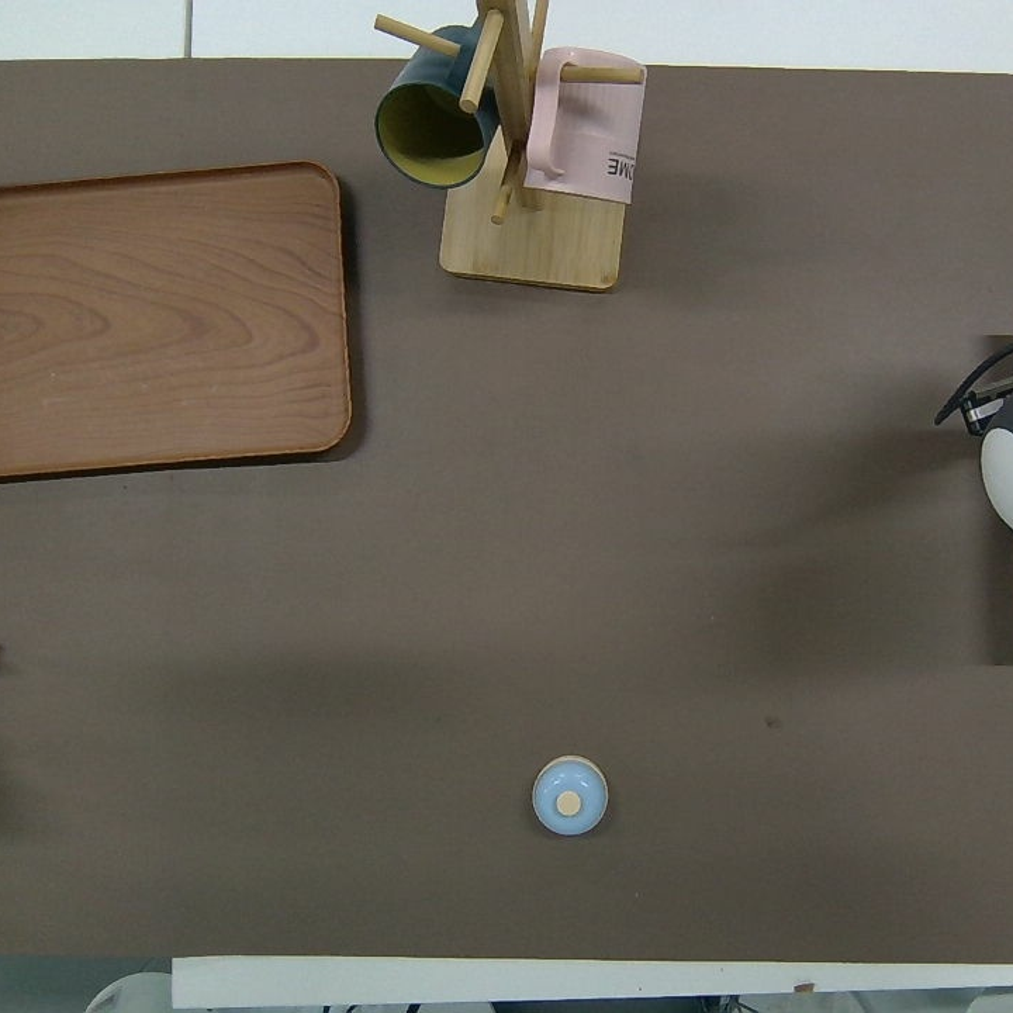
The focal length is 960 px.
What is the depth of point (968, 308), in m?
0.874
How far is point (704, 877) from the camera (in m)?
0.820
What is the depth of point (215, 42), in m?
0.885
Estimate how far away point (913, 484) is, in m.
0.854
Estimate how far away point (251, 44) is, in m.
0.886
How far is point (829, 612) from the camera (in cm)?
84.5
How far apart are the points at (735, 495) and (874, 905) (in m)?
0.368
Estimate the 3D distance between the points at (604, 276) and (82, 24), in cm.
53.9
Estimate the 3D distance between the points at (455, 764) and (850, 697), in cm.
34.8
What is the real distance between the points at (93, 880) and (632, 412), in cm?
60.8
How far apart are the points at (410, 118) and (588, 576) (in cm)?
39.7
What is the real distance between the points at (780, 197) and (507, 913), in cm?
67.6
